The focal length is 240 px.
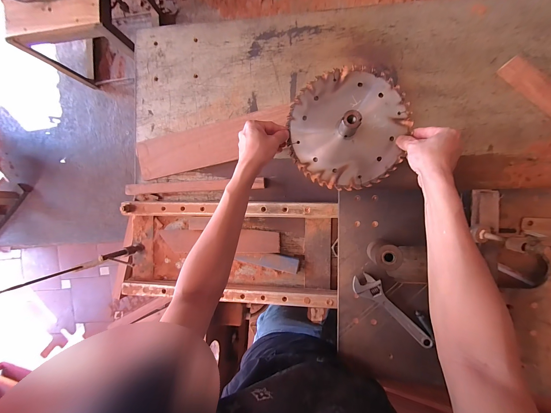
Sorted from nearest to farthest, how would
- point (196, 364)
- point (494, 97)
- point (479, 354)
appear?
point (479, 354) < point (196, 364) < point (494, 97)

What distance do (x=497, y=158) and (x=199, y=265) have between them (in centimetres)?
64.1

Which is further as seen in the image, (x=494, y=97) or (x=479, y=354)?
(x=494, y=97)

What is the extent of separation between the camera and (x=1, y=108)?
163.3cm

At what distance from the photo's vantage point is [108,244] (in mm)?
1521

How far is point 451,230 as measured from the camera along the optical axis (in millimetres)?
324

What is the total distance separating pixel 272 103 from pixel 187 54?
0.26 metres

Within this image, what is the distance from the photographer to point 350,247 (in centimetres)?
50.4

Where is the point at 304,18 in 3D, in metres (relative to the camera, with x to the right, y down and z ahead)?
(0.069, -0.441, 0.558)

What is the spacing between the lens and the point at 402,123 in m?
0.46

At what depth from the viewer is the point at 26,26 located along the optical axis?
3.510 ft

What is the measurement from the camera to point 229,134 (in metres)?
0.58

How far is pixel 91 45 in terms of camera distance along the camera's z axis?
5.048ft

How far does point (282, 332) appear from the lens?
1.836 feet

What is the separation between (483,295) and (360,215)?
0.795 feet

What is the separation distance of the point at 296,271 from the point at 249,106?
418mm

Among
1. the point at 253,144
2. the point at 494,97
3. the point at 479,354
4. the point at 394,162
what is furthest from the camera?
the point at 494,97

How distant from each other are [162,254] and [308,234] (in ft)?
1.25

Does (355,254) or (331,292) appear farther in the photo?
(331,292)

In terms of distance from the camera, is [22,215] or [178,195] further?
[22,215]

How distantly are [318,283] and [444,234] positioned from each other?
30.6cm

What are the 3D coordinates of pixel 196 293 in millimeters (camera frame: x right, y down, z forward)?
(-121, 134, 366)

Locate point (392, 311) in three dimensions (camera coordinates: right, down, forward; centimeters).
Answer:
(24.0, 21.5, 48.7)
